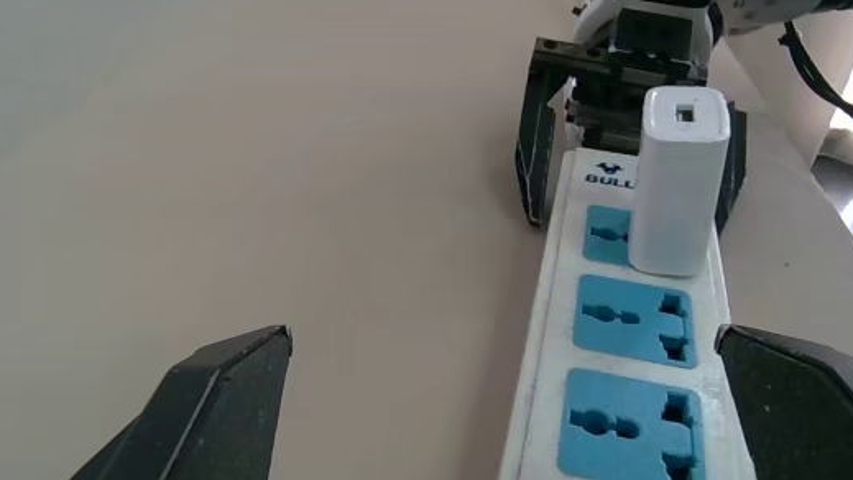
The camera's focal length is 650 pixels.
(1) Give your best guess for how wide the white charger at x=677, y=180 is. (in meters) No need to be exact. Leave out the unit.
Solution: 0.02
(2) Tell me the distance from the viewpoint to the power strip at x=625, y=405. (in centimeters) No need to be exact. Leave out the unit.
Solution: 16
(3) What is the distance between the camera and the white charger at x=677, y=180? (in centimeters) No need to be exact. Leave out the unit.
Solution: 18
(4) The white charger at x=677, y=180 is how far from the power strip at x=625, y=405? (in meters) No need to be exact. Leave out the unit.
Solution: 0.07
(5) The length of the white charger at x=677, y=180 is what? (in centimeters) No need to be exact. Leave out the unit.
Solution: 6
